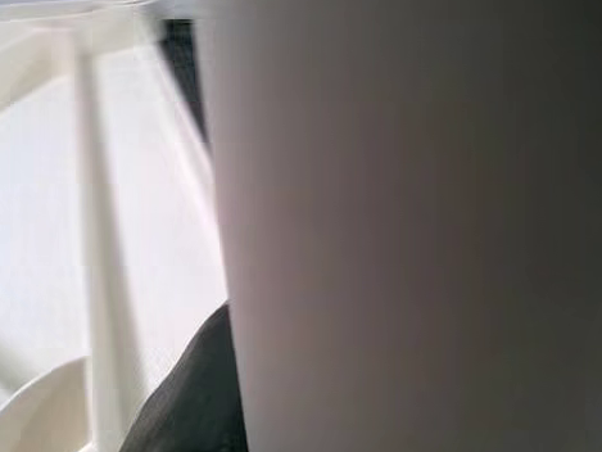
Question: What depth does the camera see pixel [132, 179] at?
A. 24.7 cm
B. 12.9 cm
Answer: A

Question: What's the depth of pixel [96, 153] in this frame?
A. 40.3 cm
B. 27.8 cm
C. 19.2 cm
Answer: B

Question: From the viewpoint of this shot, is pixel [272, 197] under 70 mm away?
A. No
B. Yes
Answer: B

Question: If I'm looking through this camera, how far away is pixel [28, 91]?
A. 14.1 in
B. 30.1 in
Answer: A

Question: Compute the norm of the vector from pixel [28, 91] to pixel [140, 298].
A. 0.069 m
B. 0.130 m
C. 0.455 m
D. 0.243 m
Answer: D

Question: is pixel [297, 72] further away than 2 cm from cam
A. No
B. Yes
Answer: B

